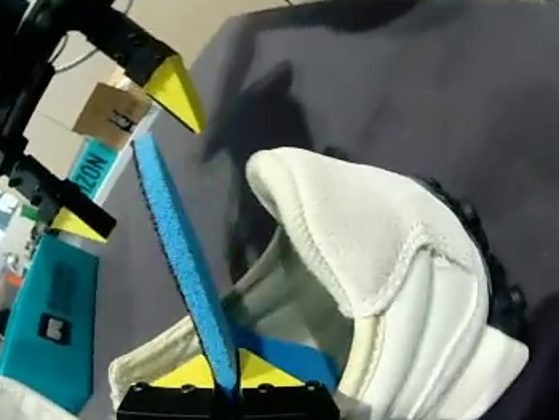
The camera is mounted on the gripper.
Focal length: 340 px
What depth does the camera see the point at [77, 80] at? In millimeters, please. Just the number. 1766
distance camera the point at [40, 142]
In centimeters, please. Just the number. 188.8
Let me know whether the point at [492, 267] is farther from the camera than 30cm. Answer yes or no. no
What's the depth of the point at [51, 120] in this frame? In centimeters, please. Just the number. 184.1
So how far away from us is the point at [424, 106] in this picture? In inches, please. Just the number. 8.4
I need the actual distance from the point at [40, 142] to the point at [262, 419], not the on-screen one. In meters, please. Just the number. 2.504
